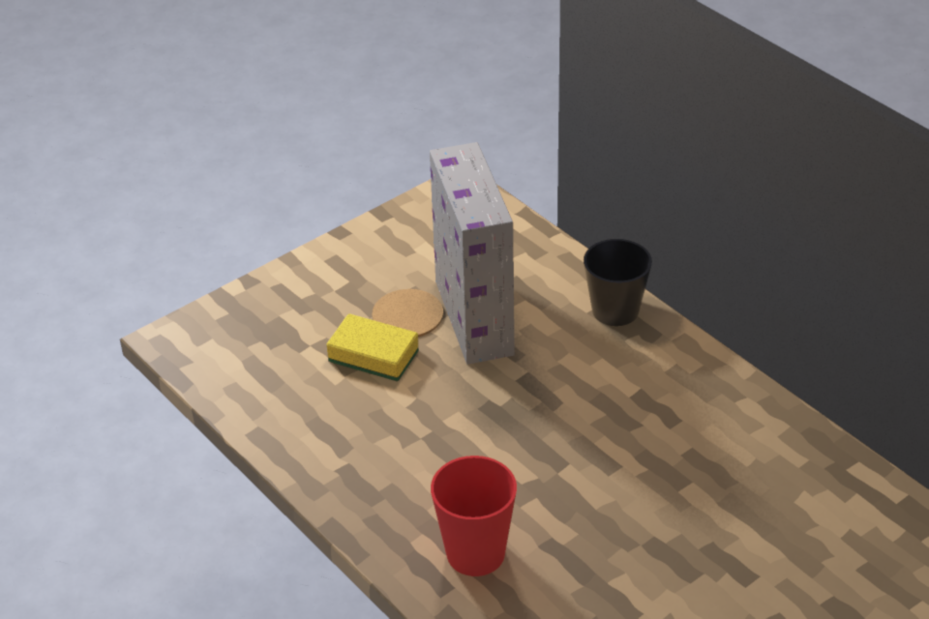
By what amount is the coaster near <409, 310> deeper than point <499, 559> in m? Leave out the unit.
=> 0.31
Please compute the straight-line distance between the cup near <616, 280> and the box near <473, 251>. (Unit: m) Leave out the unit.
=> 0.25
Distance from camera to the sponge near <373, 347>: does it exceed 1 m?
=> Yep
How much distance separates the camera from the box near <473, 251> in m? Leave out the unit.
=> 1.93
